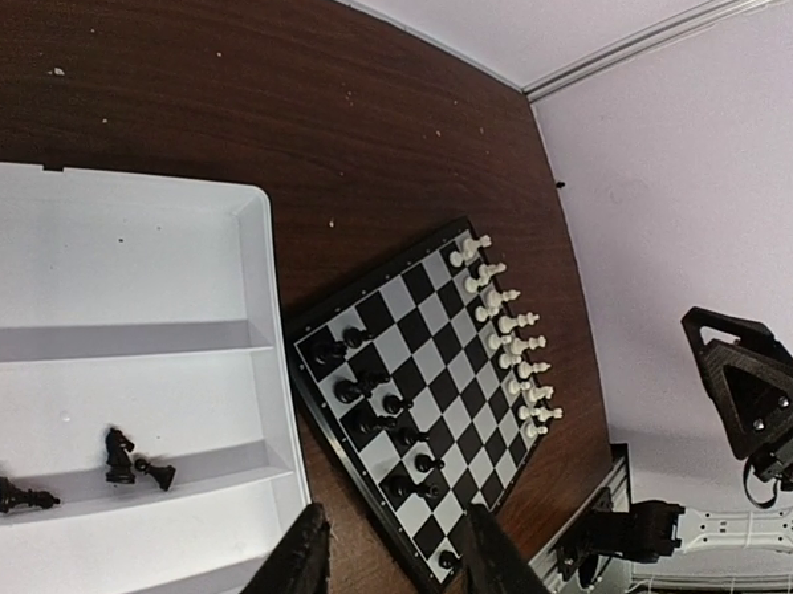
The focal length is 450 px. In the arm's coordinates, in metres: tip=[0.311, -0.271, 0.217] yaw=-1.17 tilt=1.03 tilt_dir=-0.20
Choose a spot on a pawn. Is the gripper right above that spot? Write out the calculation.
Pawn: at (163, 472)
Where the gripper would land: (169, 465)
Error right in the picture ≈ -0.004 m
Error up in the picture ≈ -0.004 m
Picture right, in the arm's axes = (cos(yaw), sin(yaw)) = (cos(-1.17), sin(-1.17)) = (0.390, -0.921)
Picture up, in the arm's axes = (-sin(yaw), cos(yaw)) = (0.921, 0.390)
Move = error right * picture right + error up * picture up = -0.004 * (0.390, -0.921) + (-0.004) * (0.921, 0.390) = (-0.005, 0.002) m
Goal = tip + move = (0.311, -0.271) + (-0.005, 0.002) = (0.306, -0.269) m
Length of the move = sqrt((-0.005)^2 + 0.002^2) = 0.005 m
Lined up (within 0.02 m)? 0.005 < 0.02, so yes
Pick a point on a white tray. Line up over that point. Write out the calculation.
White tray: at (117, 293)
Where the gripper would land: (169, 465)
Error right in the picture ≈ -0.046 m
Error up in the picture ≈ 0.098 m
Picture right, in the arm's axes = (cos(yaw), sin(yaw)) = (cos(-1.17), sin(-1.17)) = (0.390, -0.921)
Picture up, in the arm's axes = (-sin(yaw), cos(yaw)) = (0.921, 0.390)
Move = error right * picture right + error up * picture up = -0.046 * (0.390, -0.921) + 0.098 * (0.921, 0.390) = (0.072, 0.081) m
Goal = tip + move = (0.311, -0.271) + (0.072, 0.081) = (0.383, -0.190) m
Length of the move = sqrt(0.072^2 + 0.081^2) = 0.108 m
Lined up before the move (within 0.02 m)? 0.108 >= 0.02, so no
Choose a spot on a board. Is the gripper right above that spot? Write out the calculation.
Board: at (414, 305)
Where the gripper would land: (169, 465)
Error right in the picture ≈ 0.194 m
Error up in the picture ≈ 0.146 m
Picture right, in the arm's axes = (cos(yaw), sin(yaw)) = (cos(-1.17), sin(-1.17)) = (0.390, -0.921)
Picture up, in the arm's axes = (-sin(yaw), cos(yaw)) = (0.921, 0.390)
Move = error right * picture right + error up * picture up = 0.194 * (0.390, -0.921) + 0.146 * (0.921, 0.390) = (0.210, -0.122) m
Goal = tip + move = (0.311, -0.271) + (0.210, -0.122) = (0.521, -0.393) m
Length of the move = sqrt(0.210^2 + (-0.122)^2) = 0.243 m
Lined up (within 0.02 m)? 0.243 >= 0.02, so no
